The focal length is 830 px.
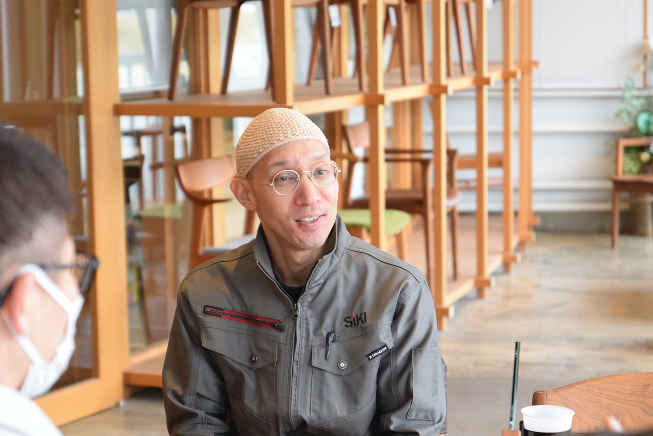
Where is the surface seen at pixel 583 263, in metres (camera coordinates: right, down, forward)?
(2.09, 0.37, 6.78)

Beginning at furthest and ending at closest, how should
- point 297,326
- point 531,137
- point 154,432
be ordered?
point 531,137, point 154,432, point 297,326

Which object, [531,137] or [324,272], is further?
[531,137]

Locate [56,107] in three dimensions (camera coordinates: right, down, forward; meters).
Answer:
(-1.13, -0.46, 3.49)

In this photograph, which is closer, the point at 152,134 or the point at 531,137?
the point at 152,134

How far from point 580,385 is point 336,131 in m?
4.75

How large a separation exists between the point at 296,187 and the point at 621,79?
6.96 metres

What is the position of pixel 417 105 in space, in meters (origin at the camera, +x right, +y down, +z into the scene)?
(0.91, -1.12, 8.32)

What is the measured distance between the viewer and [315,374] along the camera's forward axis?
1.70 m

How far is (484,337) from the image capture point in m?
4.84

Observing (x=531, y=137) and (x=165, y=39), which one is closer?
(x=165, y=39)

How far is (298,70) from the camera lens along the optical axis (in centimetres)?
592

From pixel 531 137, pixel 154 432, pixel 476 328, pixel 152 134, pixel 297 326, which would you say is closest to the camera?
pixel 297 326

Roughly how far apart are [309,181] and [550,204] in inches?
271

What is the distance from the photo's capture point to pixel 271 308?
175cm

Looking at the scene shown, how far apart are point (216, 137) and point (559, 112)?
187 inches

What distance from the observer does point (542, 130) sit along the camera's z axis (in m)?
8.22

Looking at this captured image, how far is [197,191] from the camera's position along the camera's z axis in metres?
3.78

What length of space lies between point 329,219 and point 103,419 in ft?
7.01

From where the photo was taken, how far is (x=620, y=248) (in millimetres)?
7317

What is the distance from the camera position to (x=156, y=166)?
4139mm

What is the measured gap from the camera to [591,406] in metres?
1.60

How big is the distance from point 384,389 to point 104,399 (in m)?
2.30
